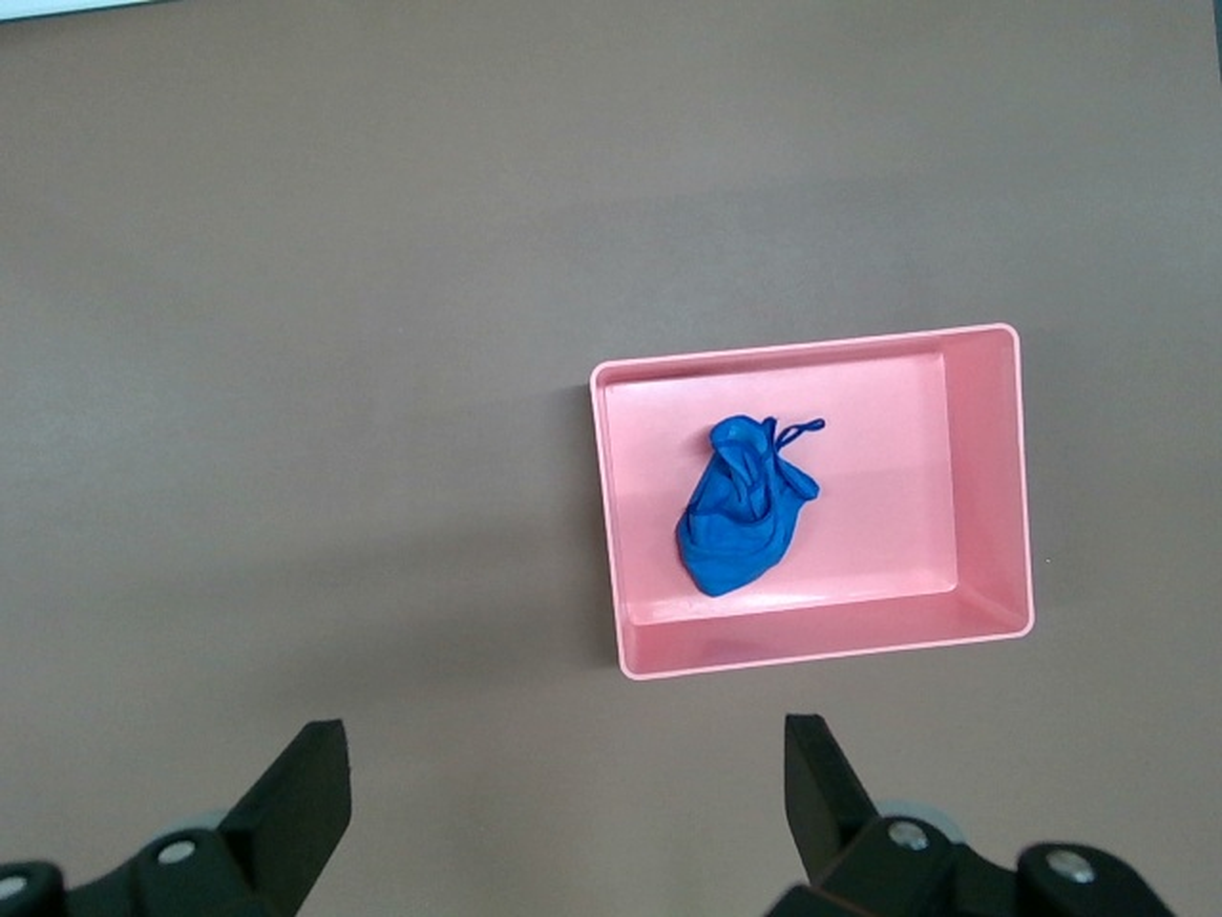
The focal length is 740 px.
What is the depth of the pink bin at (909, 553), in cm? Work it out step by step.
True size ≈ 33.2 cm
Edges: (606, 522), (1024, 482)
Apparent size = √((1024 − 606)² + (522 − 482)²) = 420 px
Distance from the camera = focal length × true size ÷ apparent size = 740 × 33.2 ÷ 420 = 58.5 cm
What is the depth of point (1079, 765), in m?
0.667
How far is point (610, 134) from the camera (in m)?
0.613
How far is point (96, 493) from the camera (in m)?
0.631
